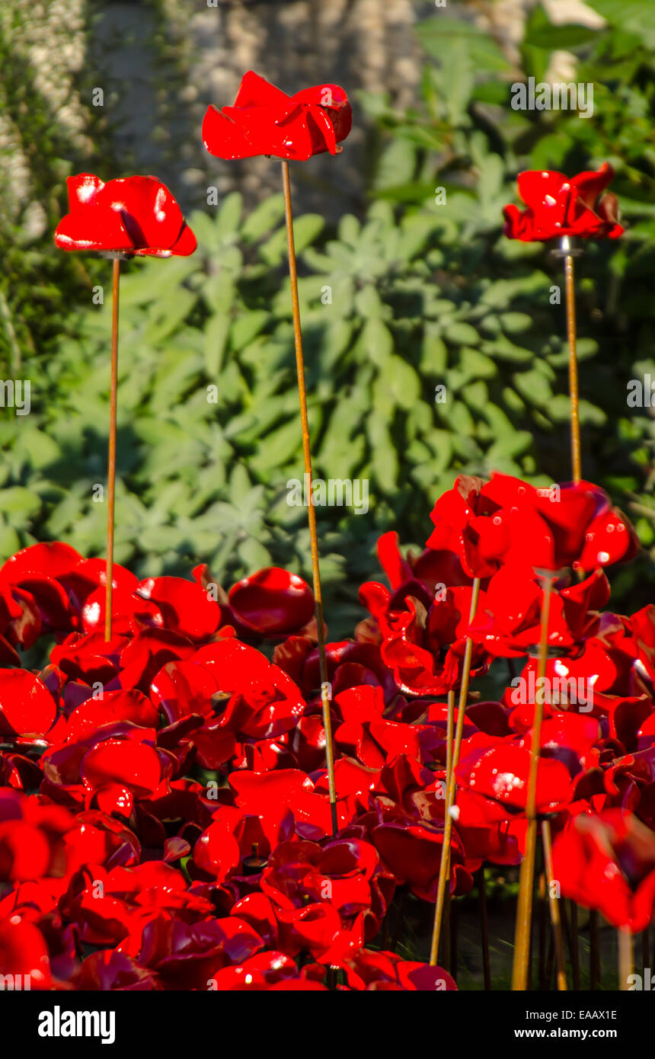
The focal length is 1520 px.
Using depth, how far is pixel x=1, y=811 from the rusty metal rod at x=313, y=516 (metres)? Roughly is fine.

roughly 0.32 metres

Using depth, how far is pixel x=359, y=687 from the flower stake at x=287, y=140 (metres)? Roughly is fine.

roughly 0.45 metres

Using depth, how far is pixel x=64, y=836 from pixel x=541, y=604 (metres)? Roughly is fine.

roughly 0.38 metres

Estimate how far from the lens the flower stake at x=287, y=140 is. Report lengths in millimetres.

roughly 1184 millimetres

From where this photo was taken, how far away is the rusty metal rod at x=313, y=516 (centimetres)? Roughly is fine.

roughly 118 centimetres

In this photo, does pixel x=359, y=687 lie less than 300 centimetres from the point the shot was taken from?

yep

